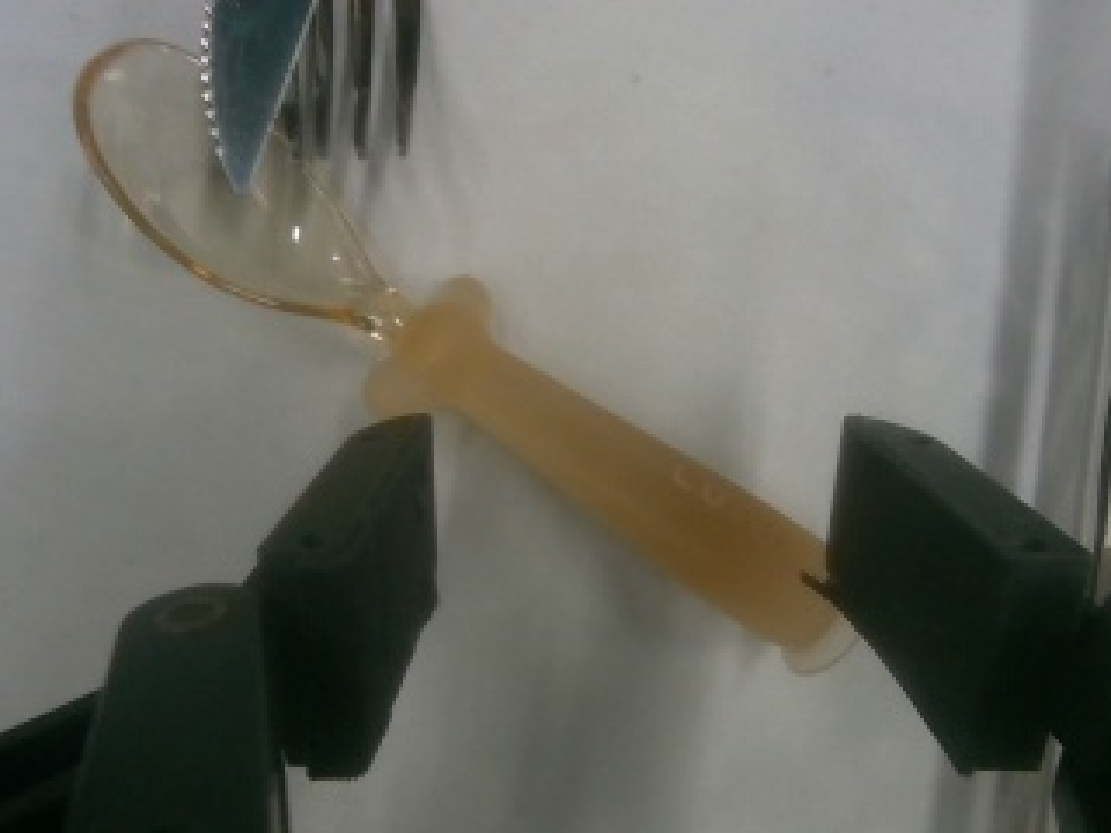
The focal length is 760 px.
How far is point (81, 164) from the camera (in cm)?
11.1
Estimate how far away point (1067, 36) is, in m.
0.14
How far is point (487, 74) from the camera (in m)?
0.12
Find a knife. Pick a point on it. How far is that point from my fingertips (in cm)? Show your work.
Where the fingertips would meet: at (624, 461), depth ~ 11.2 cm
Knife: at (248, 88), depth ~ 10.5 cm
Ahead = object depth - fingertip depth = 10.5 - 11.2 = -0.7 cm
Right of the fingertips ~ -5.3 cm
Down from the fingertips ~ -5.3 cm
Distance = sqrt(ahead**2 + right**2 + down**2) = sqrt((-0.7)**2 + (-5.3)**2 + (-5.3)**2) = 7.5 cm
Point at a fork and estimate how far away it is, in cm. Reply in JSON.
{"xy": [352, 60], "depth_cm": 11.7}
